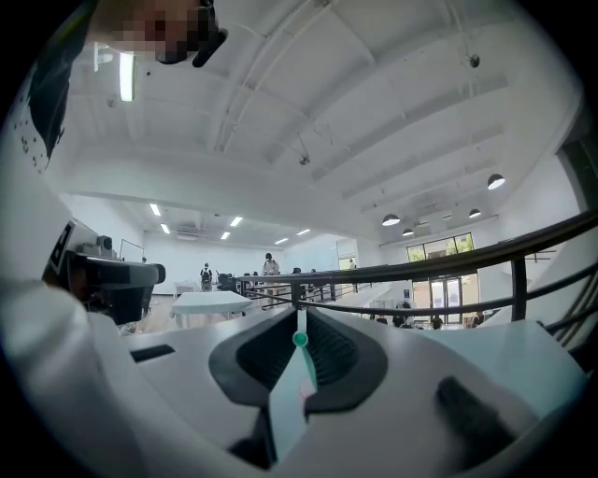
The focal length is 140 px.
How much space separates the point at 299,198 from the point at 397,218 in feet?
9.355

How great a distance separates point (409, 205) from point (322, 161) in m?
4.647

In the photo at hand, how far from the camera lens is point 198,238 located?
210.20 inches

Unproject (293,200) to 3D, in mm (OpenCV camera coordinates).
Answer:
(-197, -1074, 3673)

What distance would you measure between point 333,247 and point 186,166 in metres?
5.500

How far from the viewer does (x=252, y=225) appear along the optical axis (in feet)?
17.139

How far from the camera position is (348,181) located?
4.446m

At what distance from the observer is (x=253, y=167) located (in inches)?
116.90

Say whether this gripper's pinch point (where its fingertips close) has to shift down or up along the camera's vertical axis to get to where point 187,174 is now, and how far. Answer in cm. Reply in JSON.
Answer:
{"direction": "up", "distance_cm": 128.5}

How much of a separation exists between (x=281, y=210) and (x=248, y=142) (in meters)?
1.726

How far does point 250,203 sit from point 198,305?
7.332ft

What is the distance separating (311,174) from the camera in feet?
13.162

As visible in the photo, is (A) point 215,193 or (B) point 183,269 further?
(B) point 183,269

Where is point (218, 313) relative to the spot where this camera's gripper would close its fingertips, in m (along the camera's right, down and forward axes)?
(-0.838, 0.687, 1.120)

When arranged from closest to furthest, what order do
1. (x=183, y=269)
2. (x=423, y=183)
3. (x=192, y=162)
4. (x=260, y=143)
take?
(x=192, y=162) < (x=260, y=143) < (x=423, y=183) < (x=183, y=269)

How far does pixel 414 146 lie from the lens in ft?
8.962

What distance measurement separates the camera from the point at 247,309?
142.3 cm

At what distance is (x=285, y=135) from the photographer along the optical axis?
2.607 m

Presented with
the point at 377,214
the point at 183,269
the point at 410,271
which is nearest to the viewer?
the point at 410,271

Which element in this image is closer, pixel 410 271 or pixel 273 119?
pixel 410 271

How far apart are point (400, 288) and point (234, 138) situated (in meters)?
9.282

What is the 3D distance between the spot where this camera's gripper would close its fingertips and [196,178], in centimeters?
308.5

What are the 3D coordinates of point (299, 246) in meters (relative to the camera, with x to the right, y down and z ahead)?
(-0.074, 0.260, 5.729)

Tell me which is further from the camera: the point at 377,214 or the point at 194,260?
the point at 377,214

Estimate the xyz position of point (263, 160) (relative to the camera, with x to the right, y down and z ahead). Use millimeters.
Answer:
(-919, -1987, 3154)

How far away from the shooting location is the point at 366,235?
603.0 cm

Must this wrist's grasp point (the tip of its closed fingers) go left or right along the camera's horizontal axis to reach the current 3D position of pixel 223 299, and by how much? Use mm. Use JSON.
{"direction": "left", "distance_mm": 948}
